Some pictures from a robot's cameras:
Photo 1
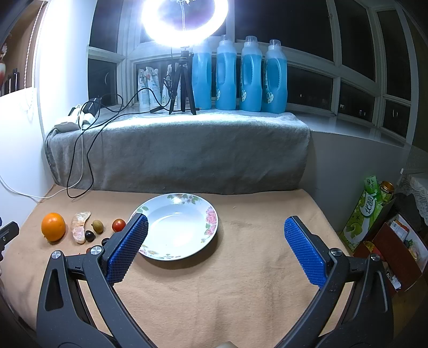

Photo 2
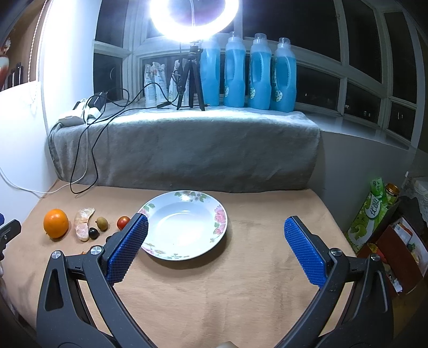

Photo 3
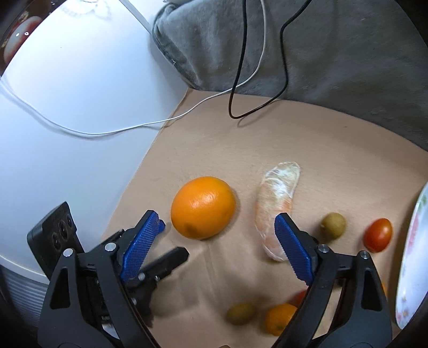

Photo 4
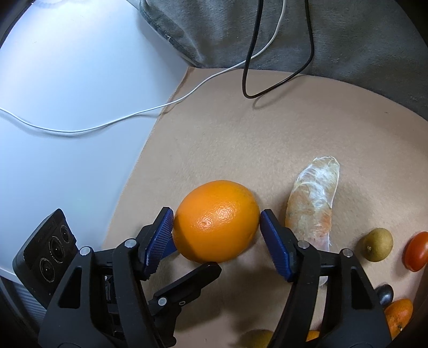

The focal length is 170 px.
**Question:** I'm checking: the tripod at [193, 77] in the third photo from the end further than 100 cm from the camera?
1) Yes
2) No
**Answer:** 2

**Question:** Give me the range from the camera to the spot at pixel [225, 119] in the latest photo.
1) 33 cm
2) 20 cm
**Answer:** 2

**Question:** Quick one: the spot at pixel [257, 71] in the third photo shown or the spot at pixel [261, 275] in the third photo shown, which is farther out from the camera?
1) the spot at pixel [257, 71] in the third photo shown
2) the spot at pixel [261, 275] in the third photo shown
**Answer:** 1

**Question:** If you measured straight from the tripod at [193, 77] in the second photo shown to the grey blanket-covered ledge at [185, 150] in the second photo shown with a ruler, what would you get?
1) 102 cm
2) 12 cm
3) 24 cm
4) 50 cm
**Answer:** 3

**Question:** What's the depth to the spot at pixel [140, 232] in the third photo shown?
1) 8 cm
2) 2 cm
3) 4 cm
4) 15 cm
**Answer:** 1

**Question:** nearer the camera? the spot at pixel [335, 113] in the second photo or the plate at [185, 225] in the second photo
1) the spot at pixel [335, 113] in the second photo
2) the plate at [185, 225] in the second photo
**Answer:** 2

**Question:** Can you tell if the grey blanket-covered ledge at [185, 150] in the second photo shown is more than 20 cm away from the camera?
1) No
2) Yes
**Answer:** 2

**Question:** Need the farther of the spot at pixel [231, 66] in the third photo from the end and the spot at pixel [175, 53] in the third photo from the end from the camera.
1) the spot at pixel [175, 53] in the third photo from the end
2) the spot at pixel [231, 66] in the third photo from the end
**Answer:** 1

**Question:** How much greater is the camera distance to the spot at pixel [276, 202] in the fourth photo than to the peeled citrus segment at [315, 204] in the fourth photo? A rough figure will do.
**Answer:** 3 cm

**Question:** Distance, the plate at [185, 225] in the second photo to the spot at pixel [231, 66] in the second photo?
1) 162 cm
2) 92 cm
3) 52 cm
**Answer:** 3

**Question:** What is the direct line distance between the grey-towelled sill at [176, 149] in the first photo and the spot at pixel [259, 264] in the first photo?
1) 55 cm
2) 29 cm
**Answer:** 2

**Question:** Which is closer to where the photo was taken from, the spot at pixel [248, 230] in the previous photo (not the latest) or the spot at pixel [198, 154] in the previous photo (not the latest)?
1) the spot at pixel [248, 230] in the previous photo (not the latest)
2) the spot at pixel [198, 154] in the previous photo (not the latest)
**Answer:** 1

